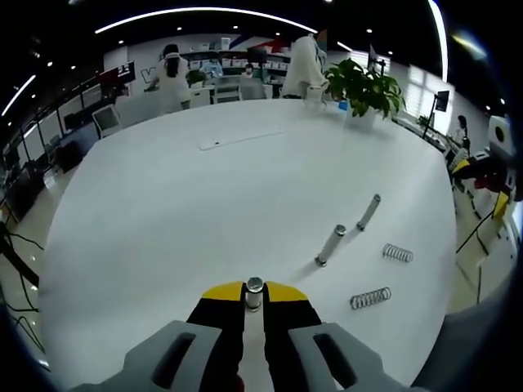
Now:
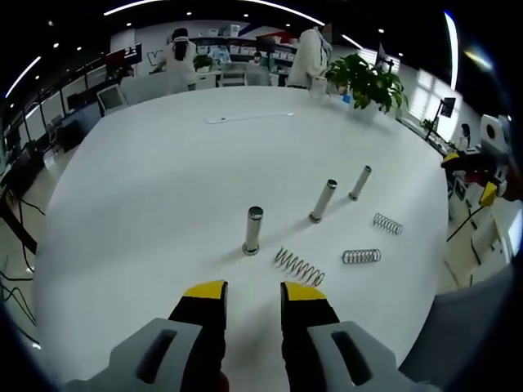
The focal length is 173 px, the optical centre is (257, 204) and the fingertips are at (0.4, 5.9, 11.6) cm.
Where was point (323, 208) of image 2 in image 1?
[330, 253]
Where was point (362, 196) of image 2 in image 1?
[369, 224]
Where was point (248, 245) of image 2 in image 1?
[250, 303]
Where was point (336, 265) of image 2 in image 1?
[344, 312]
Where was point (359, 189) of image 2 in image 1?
[367, 220]
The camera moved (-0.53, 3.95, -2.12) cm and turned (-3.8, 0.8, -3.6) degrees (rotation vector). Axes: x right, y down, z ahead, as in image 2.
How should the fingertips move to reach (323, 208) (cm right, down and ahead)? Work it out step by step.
In image 1: (330, 253)
Lens distortion: too large to triangulate
Estimated depth ≈ 19.0 cm
Right of the camera ≈ 7.6 cm
Down from the camera ≈ 0.5 cm
From the fingertips = (right, down, depth) - fingertips = (7.6, 0.5, 19.0) - (0.4, 5.9, 11.6) = (7.2, -5.4, 7.4) cm
If I closed now, would that point be between the fingertips? no
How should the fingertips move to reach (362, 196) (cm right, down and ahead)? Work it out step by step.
In image 1: (369, 224)
Lens distortion: too large to triangulate
Estimated depth ≈ 25.1 cm
Right of the camera ≈ 17.6 cm
Down from the camera ≈ -1.3 cm
From the fingertips = (right, down, depth) - fingertips = (17.6, -1.3, 25.1) - (0.4, 5.9, 11.6) = (17.2, -7.2, 13.5) cm
If I closed now, would that point be between the fingertips? no
